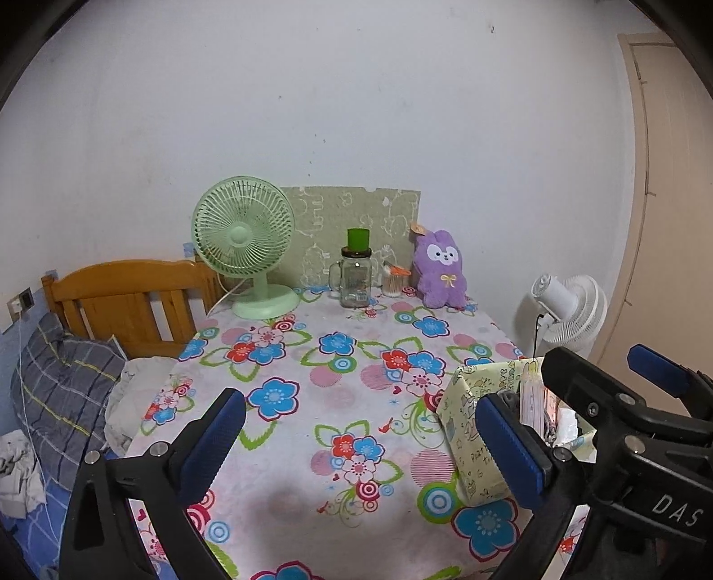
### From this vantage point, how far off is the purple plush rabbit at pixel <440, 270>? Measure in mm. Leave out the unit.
680

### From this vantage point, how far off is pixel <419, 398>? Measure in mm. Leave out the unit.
396

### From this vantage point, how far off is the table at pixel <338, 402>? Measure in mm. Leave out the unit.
386

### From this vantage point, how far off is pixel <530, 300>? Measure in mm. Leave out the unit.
893

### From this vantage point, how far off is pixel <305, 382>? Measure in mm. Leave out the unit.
427

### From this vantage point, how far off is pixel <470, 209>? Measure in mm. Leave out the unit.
747

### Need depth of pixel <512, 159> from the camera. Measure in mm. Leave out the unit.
692

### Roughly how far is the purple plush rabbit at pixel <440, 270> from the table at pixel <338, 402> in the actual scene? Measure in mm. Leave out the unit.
437

